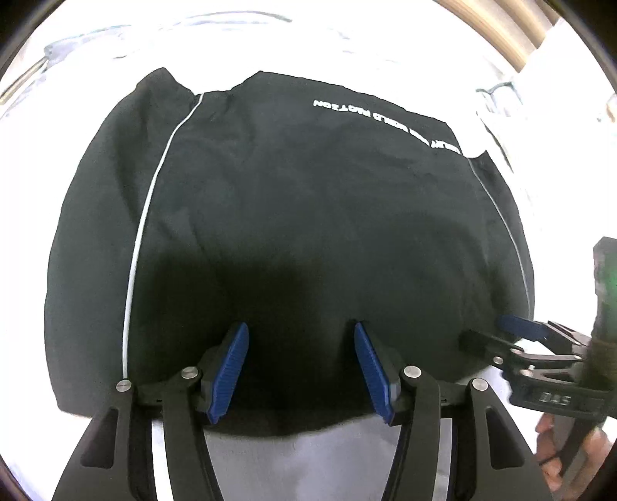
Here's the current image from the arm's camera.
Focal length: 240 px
1. Under 30 cm from the camera, point [302, 260]?
Yes
2. What's the z-distance of point [284, 371] from the camera? Reply in plain English.
The image puts point [284, 371] at a depth of 11.5 cm.
3. What depth does the camera see point [276, 200] at? Reply in plain English.
Seen from the camera, point [276, 200] lies at a depth of 14.6 cm.
4. Can you tell how far point [375, 83] is from the camera? Reply in plain English.
The distance between the lens and point [375, 83] is 40.9 cm.
5. Depth-wise, which is further back, point [290, 237] or point [198, 323]? Reply in plain English.
When point [290, 237] and point [198, 323] are compared by camera distance, the farther is point [290, 237].
6. From this vantage point, how far off is point [272, 301]? Reply in plain English.
Along the camera's viewing axis, point [272, 301] is 12.5 cm out.
